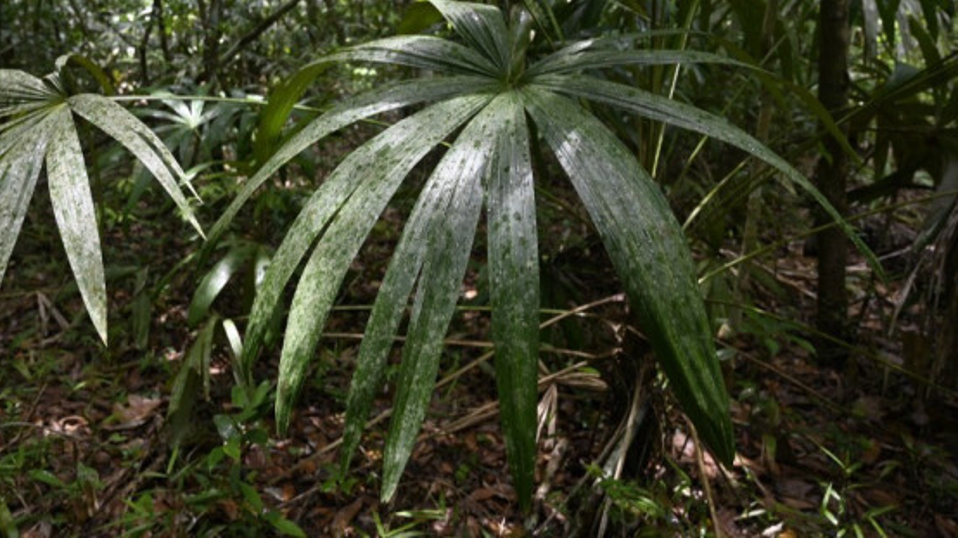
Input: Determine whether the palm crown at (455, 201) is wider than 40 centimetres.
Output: Yes
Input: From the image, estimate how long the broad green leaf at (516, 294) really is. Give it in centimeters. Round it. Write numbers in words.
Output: Fifty-one centimetres
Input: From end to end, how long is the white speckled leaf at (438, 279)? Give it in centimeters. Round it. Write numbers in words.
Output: Fifty-six centimetres
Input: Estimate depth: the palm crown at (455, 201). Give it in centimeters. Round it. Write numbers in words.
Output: One hundred fourteen centimetres
